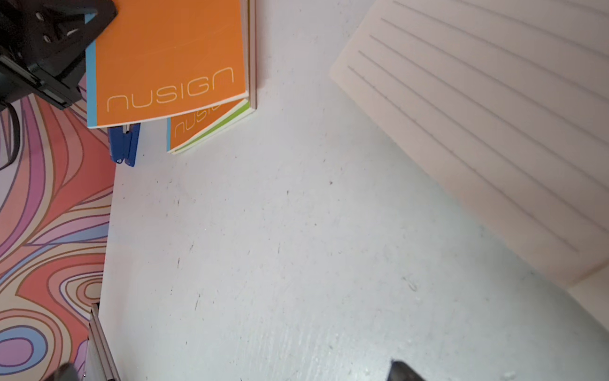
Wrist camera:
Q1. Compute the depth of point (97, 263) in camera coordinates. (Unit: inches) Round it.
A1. From the lens, point (97, 263) is about 23 in away.

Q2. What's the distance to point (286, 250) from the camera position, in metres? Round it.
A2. The depth of point (286, 250) is 0.22 m.

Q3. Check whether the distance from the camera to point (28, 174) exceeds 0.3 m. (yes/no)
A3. yes

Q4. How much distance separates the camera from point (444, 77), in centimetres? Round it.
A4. The depth of point (444, 77) is 16 cm.

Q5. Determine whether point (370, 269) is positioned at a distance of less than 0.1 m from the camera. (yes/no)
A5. no

